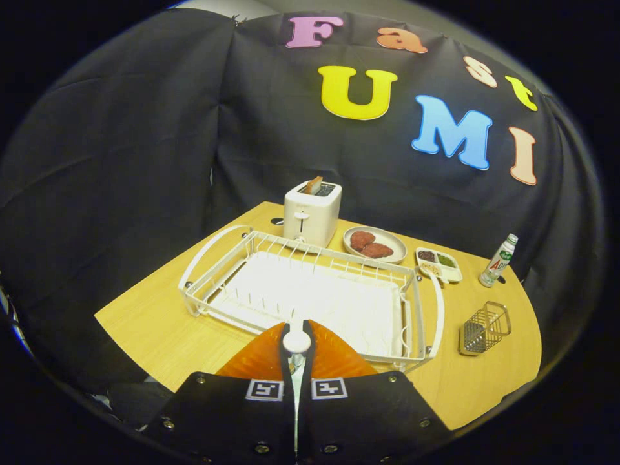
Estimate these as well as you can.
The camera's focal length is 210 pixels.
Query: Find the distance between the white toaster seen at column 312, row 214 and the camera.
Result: It's 49.5 centimetres away.
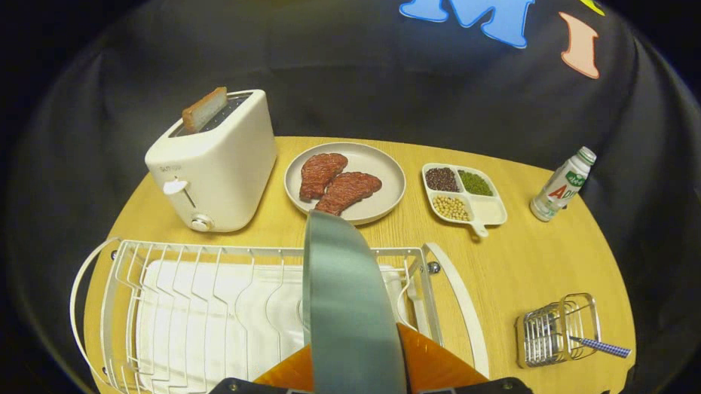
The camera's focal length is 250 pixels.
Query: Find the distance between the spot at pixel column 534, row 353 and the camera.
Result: It's 18.0 centimetres away.
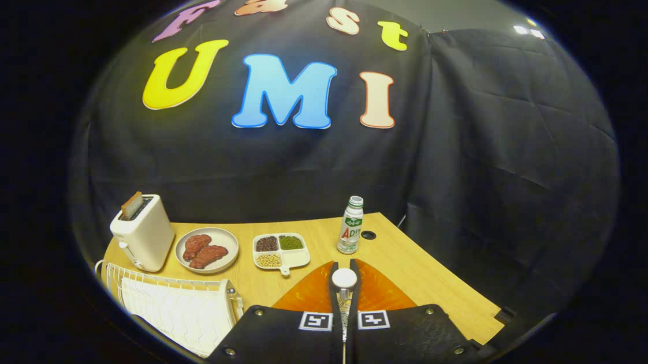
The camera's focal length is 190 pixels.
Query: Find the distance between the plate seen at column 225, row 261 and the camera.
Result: It's 41.0 centimetres away.
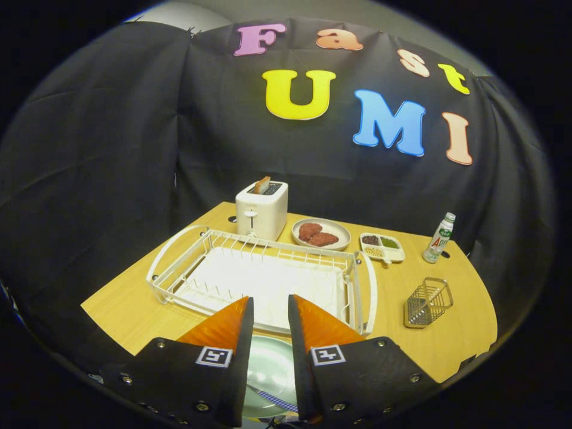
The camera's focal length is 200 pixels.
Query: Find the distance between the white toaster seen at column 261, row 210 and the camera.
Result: It's 51.3 centimetres away.
